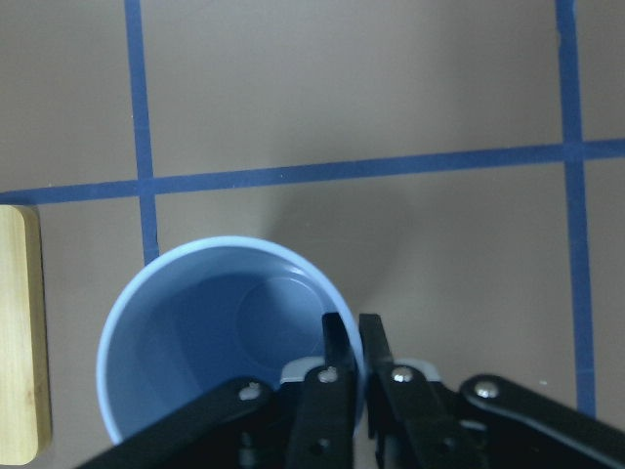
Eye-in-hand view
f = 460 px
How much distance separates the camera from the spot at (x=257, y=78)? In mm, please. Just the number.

246

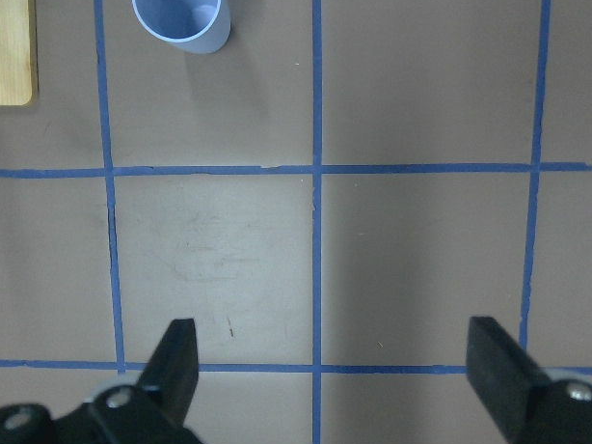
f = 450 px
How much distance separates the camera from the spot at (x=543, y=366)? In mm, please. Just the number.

526

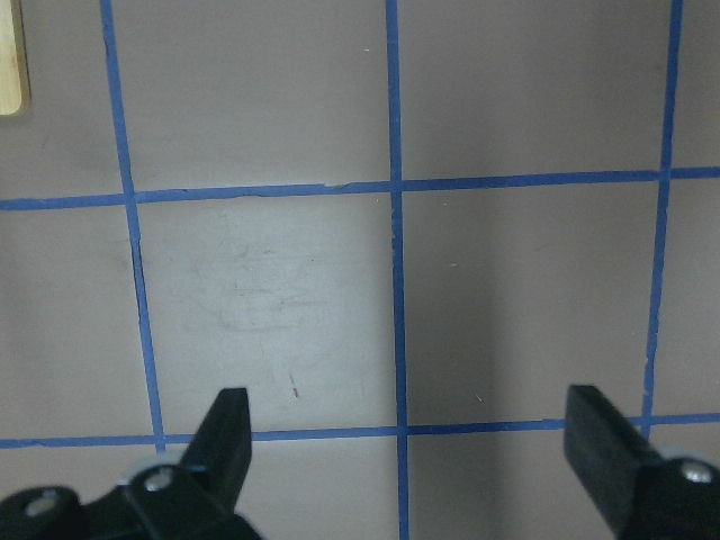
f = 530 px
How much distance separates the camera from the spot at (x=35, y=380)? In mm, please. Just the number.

503

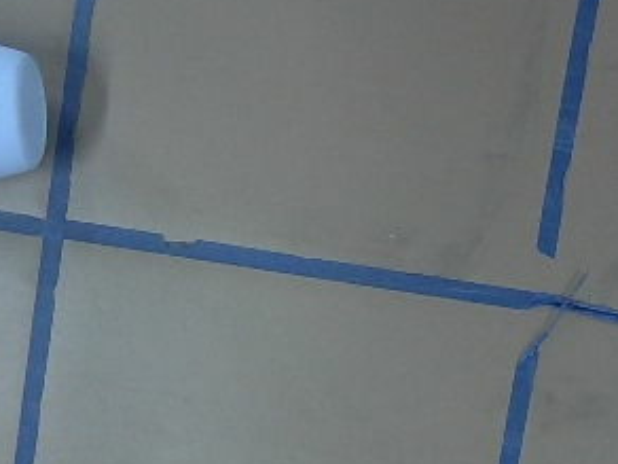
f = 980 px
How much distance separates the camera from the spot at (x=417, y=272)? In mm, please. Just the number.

490

